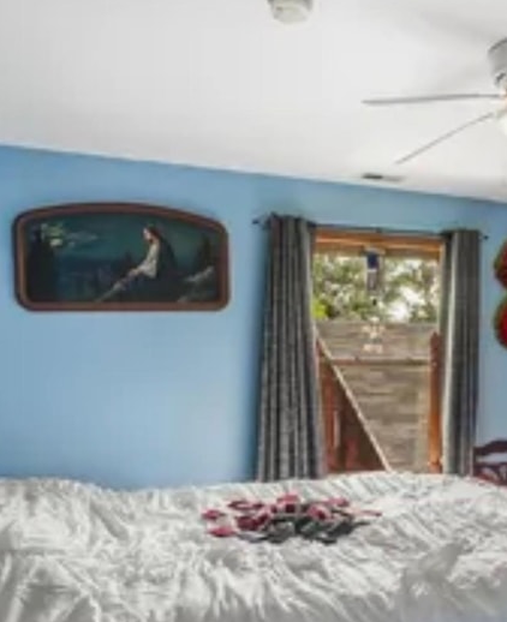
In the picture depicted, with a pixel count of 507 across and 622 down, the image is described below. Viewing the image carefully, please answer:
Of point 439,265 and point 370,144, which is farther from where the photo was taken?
point 439,265

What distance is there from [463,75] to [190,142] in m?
1.41

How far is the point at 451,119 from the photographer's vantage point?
118 inches

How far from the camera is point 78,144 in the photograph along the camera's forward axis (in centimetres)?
353

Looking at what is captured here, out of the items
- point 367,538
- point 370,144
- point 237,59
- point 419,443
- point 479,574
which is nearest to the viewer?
point 479,574

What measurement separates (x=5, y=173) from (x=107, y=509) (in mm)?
1968

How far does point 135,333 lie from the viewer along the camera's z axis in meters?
3.70

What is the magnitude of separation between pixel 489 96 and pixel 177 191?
1.86 meters

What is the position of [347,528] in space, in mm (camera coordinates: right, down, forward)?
(315, 730, 2182)

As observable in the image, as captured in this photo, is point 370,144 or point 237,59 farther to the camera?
point 370,144

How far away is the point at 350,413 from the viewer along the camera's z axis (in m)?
4.17

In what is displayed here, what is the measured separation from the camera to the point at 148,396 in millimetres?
3687

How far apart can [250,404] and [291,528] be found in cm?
167

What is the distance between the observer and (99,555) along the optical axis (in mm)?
1921

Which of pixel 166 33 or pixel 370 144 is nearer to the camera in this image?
pixel 166 33

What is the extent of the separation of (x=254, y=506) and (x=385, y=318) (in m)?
2.09

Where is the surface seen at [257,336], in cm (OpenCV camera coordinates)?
(3, 15, 389)

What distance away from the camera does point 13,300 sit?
3.55 meters

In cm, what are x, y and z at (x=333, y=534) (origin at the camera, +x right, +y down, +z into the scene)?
(26, 73, 212)

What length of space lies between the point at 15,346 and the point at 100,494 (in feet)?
4.04

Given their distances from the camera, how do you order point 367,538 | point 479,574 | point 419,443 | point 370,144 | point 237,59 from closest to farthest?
point 479,574
point 367,538
point 237,59
point 370,144
point 419,443

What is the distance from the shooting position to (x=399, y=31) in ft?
7.38

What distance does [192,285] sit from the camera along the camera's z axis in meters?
3.80
